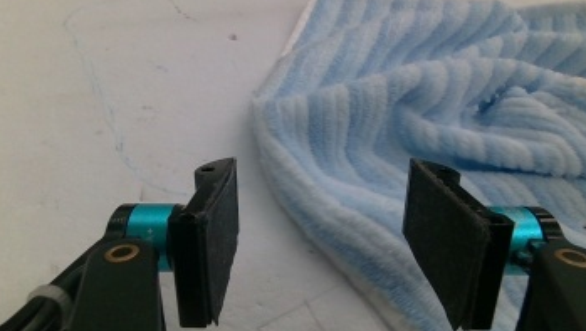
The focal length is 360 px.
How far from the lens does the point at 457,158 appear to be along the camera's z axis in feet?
0.607

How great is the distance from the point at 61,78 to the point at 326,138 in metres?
0.136

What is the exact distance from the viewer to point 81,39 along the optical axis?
205 millimetres

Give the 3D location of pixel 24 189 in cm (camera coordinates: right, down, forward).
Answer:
(-10.1, 0.9, 13.4)

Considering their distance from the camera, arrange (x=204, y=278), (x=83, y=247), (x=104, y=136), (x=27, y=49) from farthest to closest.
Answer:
1. (x=27, y=49)
2. (x=104, y=136)
3. (x=83, y=247)
4. (x=204, y=278)

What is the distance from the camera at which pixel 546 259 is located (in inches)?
2.53

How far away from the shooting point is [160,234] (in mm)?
75

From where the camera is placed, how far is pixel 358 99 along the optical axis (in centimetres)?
17.8

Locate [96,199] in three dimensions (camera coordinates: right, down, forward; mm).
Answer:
(-76, 13, 138)

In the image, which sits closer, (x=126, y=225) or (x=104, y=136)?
(x=126, y=225)

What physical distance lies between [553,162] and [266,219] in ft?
0.482

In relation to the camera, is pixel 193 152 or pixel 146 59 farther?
pixel 146 59

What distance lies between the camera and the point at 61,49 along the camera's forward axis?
0.639ft

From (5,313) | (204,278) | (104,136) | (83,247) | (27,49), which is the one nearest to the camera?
(204,278)

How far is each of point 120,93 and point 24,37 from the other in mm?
70

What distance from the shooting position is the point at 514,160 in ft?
0.598

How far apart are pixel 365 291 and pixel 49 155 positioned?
0.451 feet

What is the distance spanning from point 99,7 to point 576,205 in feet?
0.968

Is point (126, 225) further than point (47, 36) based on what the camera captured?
No

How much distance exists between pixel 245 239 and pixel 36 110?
114 millimetres

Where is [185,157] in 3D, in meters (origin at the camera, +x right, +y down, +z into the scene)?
(-0.048, -0.004, 0.162)

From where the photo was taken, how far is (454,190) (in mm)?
83

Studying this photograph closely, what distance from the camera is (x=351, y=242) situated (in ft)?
0.425
